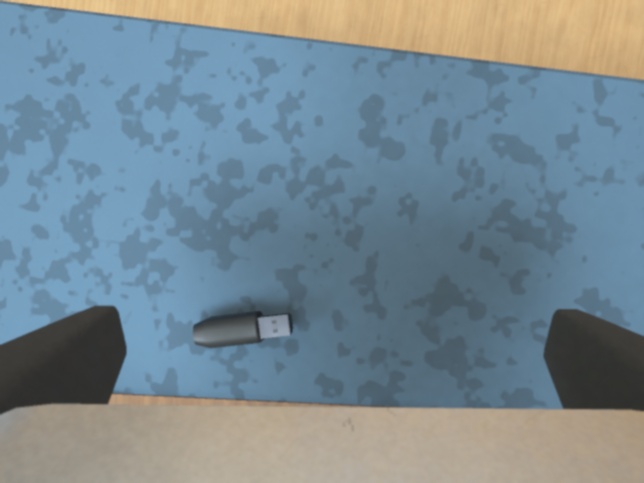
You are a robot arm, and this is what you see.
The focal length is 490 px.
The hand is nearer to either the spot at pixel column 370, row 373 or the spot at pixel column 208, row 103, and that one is the spot at pixel column 370, row 373.
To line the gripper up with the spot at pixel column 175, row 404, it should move 6.4 cm to the left and 7.8 cm down.
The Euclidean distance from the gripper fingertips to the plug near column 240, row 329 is 7.7 cm.
